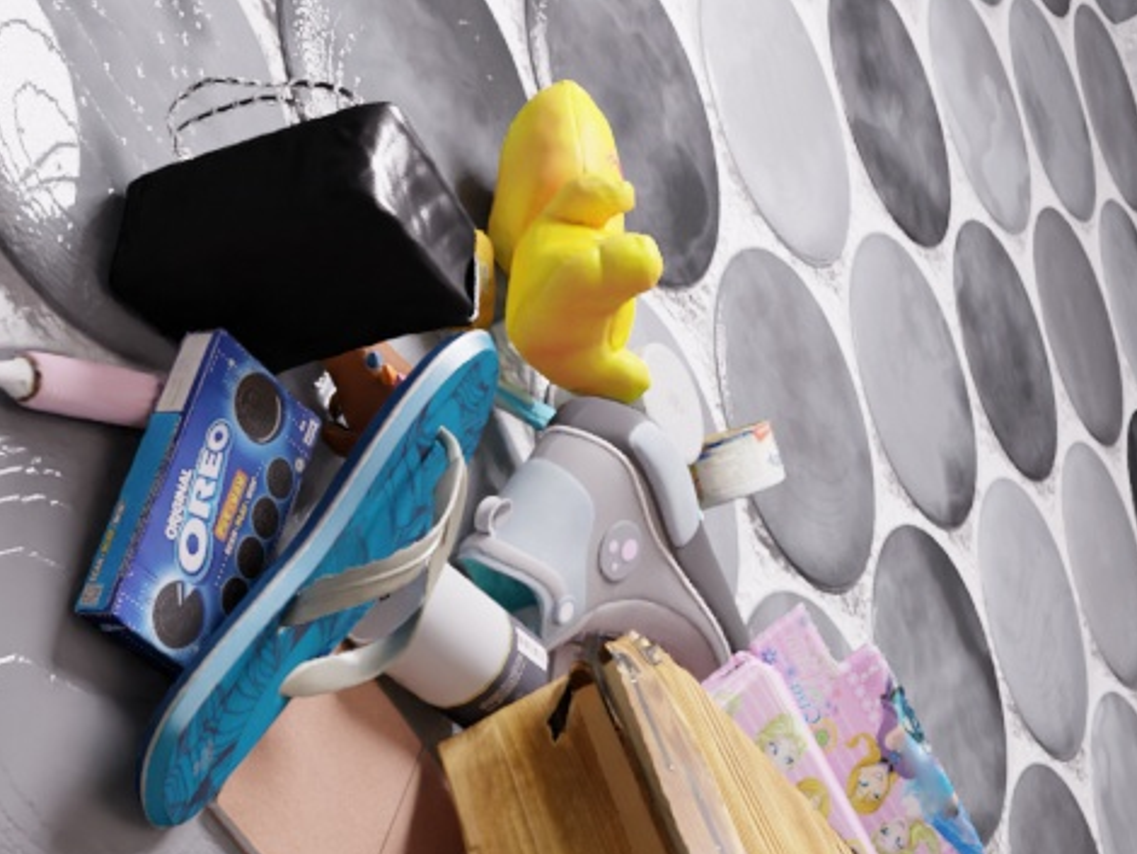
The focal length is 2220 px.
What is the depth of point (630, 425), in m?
1.323
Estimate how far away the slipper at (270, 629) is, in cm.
103.2
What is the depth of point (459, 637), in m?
1.127
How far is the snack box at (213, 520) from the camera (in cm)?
101.8
